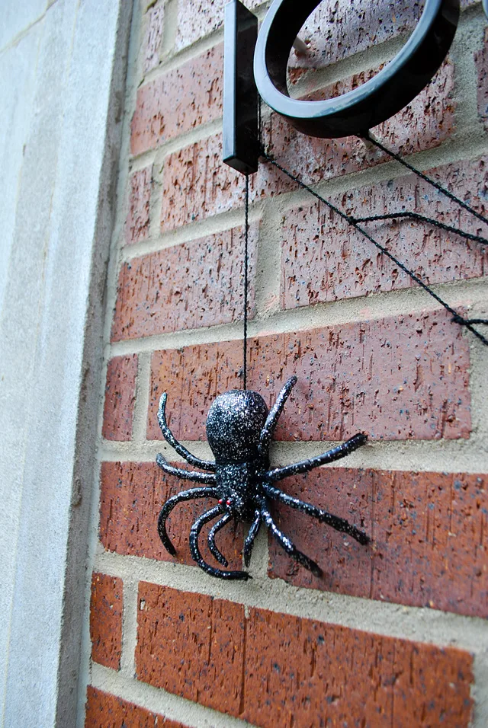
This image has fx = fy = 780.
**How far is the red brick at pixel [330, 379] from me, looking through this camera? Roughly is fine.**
43 cm

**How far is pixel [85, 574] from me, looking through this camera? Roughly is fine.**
53 cm

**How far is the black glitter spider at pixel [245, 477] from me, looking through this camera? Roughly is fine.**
43 cm

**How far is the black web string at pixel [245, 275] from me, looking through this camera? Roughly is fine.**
48 cm

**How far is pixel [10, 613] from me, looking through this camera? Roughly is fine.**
55 cm

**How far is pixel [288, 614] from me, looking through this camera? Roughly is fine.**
42 cm

